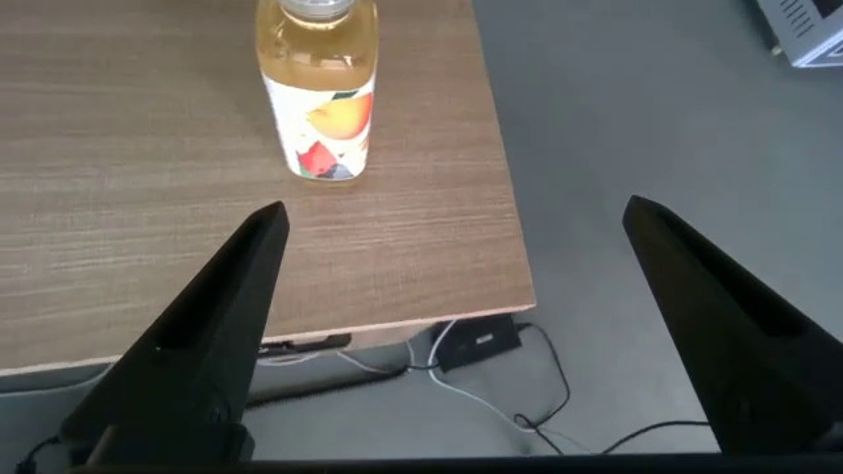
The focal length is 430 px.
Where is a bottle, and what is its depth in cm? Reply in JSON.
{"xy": [318, 33], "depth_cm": 20.4}
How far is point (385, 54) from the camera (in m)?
0.397
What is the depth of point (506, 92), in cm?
139.8
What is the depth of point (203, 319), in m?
0.081
